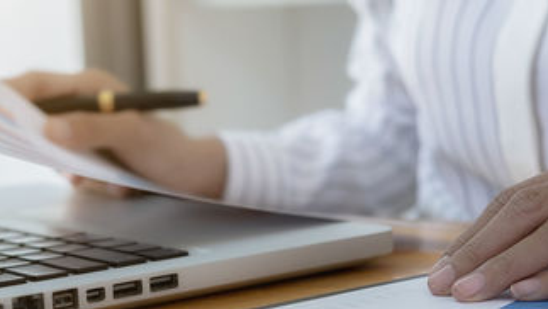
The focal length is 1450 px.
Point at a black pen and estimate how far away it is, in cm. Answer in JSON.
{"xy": [121, 102], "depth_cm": 120.7}
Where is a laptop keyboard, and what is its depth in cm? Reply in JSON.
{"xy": [0, 252], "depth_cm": 80.6}
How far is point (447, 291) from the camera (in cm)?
73.7
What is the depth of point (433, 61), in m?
1.233
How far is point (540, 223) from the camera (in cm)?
76.5
